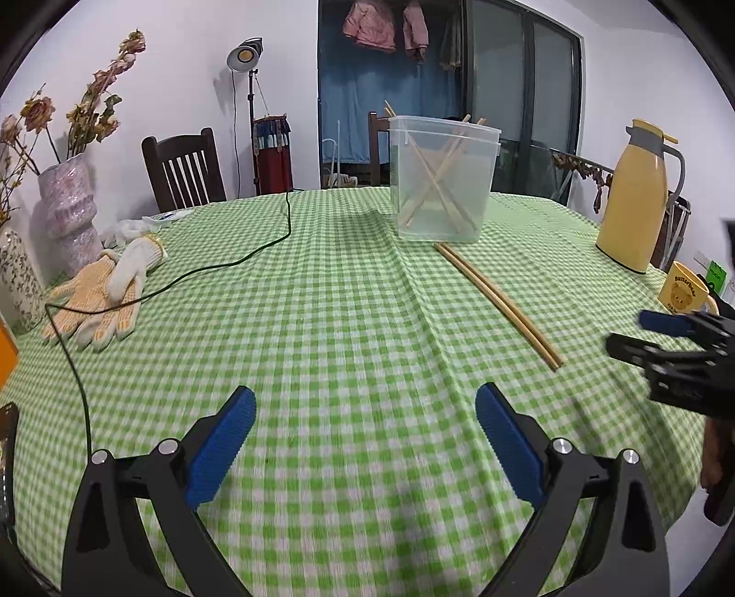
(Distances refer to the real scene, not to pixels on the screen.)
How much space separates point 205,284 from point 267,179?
1458mm

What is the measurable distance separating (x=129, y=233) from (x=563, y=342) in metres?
0.760

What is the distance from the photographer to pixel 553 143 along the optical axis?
184.8 cm

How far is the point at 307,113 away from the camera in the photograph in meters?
1.487

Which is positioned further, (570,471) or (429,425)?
(429,425)

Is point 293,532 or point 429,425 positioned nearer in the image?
point 293,532

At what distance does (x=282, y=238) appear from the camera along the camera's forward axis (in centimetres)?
39.3

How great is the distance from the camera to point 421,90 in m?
2.370

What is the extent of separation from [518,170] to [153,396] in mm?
2728

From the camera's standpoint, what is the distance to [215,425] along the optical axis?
0.079 m

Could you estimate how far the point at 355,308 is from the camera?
0.262m

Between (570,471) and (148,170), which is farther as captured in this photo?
(148,170)

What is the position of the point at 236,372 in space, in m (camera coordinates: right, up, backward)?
(-0.098, -0.048, -0.197)

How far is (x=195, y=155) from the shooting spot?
0.743 m

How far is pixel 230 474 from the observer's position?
132 mm

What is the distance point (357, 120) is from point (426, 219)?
2.944 m

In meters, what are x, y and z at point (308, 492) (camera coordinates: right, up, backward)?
(-0.031, -0.099, -0.128)

